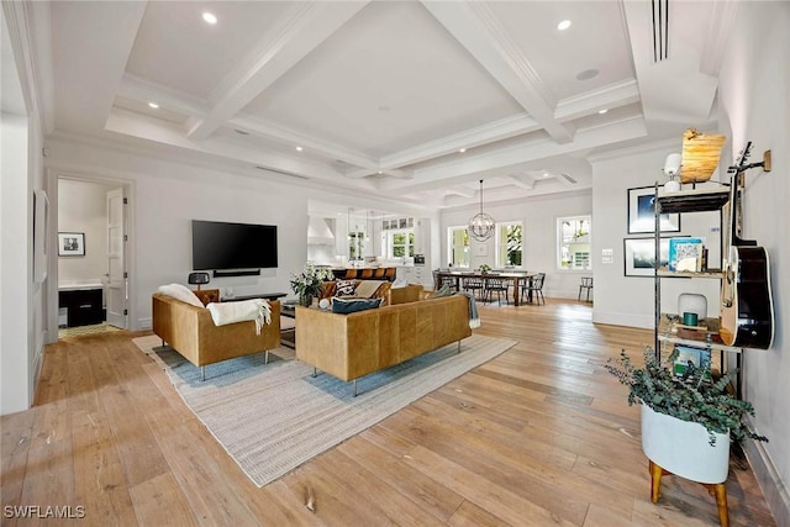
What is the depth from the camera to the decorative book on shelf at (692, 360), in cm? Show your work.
Edge pixels: (673, 361), (711, 361)
Actual span across the line of sight ≈ 31.2 cm
Span in pixels = 711 - 673 = 38 px
Focal length ≈ 320 px
Depth = focal length * actual span / span in pixels = 320 * 31.2 / 38 = 262.7 cm
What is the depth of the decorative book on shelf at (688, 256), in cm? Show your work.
Edge pixels: (668, 254), (703, 254)
Actual span across the line of sight ≈ 24.1 cm
Span in pixels = 703 - 668 = 35 px
Depth = focal length * actual span / span in pixels = 320 * 24.1 / 35 = 220.3 cm
